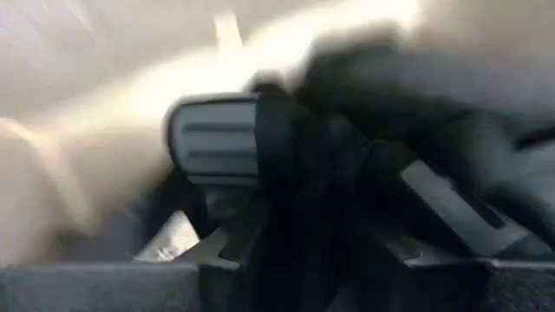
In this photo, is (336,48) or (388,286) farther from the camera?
(336,48)

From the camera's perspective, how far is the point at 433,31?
0.581 ft

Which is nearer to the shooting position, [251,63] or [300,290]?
[300,290]

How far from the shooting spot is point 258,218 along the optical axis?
8.1cm

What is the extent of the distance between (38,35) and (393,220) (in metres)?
0.16

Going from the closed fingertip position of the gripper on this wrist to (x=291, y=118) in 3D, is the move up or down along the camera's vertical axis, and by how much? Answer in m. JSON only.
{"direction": "up", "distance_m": 0.032}

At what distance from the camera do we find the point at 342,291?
0.278 feet

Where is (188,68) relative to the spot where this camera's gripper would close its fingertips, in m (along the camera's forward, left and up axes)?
(0.065, 0.067, 0.075)

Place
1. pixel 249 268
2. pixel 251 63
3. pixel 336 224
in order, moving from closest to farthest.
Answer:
pixel 249 268 < pixel 336 224 < pixel 251 63

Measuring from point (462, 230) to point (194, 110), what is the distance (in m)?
0.09

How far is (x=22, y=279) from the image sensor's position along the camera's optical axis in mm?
34

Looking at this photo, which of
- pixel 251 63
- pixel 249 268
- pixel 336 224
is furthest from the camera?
pixel 251 63

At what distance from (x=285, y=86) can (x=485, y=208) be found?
0.13m

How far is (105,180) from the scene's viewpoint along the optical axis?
0.599ft

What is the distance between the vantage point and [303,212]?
0.09 meters

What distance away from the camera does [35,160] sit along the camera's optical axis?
0.17 m

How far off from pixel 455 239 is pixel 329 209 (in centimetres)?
3.4

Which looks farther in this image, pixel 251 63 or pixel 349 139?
pixel 251 63

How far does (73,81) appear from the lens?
0.504ft

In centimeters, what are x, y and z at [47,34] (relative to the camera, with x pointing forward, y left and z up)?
(12.4, 10.4, 5.5)

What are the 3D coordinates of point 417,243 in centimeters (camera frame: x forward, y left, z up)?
(6.6, -3.3, -2.0)

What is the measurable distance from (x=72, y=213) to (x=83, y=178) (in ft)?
0.08

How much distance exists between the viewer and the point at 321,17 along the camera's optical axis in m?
0.18

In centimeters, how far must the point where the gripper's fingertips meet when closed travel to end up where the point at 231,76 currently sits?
10.6

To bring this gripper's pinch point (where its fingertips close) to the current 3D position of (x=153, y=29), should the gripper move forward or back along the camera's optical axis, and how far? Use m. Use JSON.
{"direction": "forward", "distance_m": 0.033}

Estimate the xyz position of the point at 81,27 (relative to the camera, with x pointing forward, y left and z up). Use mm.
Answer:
(126, 90, 59)

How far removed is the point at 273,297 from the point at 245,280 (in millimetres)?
22
